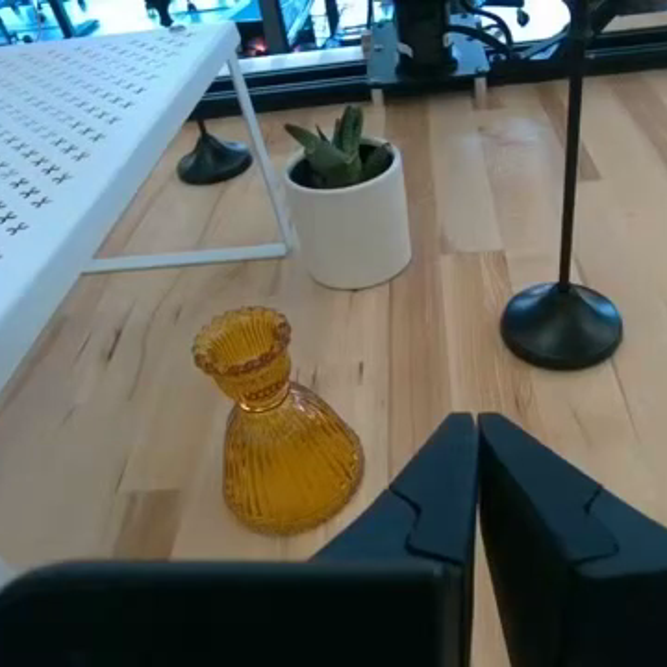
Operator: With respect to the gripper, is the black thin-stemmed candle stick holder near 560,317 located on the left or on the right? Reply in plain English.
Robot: Aligning the TCP with the black thin-stemmed candle stick holder near 560,317 requires a shift to the right.
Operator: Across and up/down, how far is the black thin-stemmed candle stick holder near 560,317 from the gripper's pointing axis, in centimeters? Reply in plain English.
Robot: The in-plane displacement from the gripper axis to the black thin-stemmed candle stick holder near 560,317 amounts to 7 centimeters right and 5 centimeters down.
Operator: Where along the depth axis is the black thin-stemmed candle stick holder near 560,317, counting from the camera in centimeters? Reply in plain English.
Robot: The distance between the camera and the black thin-stemmed candle stick holder near 560,317 comes out to 34 centimeters.
